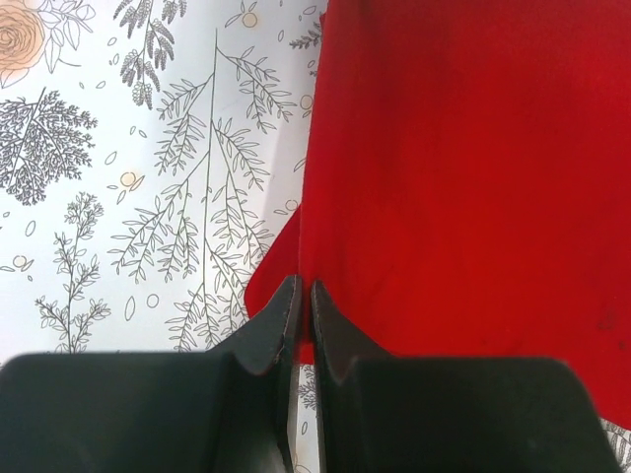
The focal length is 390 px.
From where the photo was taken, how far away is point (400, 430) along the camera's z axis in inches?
1.28

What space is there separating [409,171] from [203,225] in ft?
0.340

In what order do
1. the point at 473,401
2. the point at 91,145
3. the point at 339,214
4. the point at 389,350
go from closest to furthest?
the point at 473,401
the point at 389,350
the point at 339,214
the point at 91,145

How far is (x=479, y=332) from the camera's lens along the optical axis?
18.0 centimetres

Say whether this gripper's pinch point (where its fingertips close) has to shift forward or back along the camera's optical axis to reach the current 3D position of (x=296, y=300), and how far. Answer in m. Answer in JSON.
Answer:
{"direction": "back", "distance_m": 0.030}

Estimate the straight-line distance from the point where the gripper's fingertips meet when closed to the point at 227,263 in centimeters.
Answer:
5.7

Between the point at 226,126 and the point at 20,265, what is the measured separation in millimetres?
121

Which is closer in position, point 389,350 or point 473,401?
point 473,401

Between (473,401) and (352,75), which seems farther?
(352,75)

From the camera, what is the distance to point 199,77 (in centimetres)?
20.2

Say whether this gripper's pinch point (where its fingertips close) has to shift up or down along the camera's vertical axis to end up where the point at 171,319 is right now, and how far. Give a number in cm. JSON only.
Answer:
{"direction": "down", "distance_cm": 2.0}

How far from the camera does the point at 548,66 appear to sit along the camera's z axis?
191mm

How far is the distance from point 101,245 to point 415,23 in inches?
7.47

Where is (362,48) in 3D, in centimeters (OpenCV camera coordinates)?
(2.6, -9.3, 18.6)

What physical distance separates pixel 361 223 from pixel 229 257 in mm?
67

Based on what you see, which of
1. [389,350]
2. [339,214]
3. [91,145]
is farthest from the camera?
[91,145]

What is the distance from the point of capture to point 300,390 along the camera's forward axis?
0.607ft

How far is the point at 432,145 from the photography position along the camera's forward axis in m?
0.186

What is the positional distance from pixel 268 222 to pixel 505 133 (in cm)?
12.4

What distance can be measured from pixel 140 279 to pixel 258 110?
0.341ft

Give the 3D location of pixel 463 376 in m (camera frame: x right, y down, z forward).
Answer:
(0.013, 0.011, 0.032)

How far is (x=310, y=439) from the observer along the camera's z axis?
183 mm

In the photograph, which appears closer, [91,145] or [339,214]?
[339,214]

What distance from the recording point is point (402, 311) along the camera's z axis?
6.99 inches

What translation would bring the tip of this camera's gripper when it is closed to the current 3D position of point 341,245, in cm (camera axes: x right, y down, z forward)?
(1.6, -1.5, 2.3)

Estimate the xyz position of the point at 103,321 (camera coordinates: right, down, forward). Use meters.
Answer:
(-0.098, 0.039, 0.183)

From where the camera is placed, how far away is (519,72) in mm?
190
